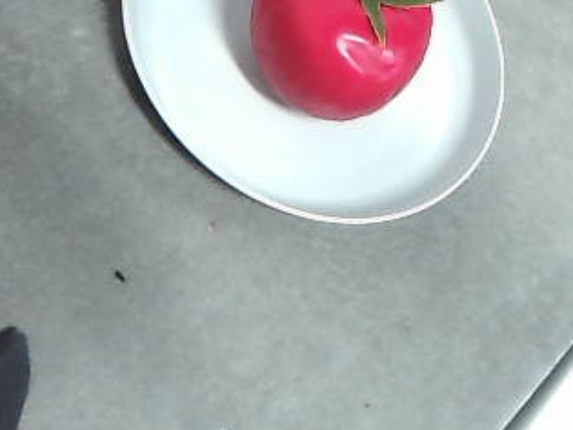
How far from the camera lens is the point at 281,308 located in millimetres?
347

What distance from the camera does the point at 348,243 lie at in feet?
1.200

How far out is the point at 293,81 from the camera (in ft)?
1.114

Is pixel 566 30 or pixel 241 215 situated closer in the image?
pixel 241 215

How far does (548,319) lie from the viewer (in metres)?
0.390

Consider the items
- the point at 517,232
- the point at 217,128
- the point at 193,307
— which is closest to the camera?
the point at 193,307

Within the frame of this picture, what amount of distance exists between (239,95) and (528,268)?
0.528 feet

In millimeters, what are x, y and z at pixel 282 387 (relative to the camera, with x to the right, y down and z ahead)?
(-1, 68, 338)

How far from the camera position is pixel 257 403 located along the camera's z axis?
0.332 metres

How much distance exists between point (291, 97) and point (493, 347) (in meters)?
0.145

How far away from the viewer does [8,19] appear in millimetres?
342

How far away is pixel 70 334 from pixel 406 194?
155 millimetres

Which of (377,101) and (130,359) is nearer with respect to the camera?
(130,359)

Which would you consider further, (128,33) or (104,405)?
(128,33)

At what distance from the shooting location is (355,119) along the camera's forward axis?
0.382 meters

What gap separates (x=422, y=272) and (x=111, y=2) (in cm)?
18.3

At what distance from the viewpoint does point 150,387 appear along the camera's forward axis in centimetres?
32.0

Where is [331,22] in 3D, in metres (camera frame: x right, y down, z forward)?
(0.018, -0.077, 0.326)

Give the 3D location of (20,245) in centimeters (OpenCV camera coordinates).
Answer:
(-9.9, 1.1, 31.9)

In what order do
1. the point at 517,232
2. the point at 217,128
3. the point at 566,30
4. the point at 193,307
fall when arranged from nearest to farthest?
the point at 193,307, the point at 217,128, the point at 517,232, the point at 566,30

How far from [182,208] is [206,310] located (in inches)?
1.69

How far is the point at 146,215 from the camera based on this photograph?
33.9 cm

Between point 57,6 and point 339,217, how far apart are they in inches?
5.89
